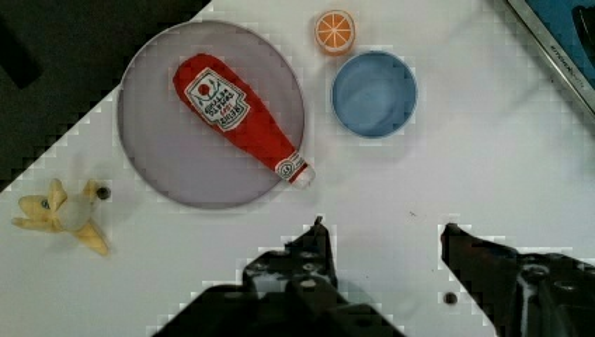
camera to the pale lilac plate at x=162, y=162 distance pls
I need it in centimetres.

58.4 cm

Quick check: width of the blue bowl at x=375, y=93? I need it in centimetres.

10.8 cm

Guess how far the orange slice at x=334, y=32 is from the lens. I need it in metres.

0.568 m

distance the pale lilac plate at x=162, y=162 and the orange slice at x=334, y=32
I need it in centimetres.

28.7 cm

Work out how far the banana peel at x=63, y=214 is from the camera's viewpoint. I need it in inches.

22.7 in

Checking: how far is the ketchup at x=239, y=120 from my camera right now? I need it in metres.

0.531 m

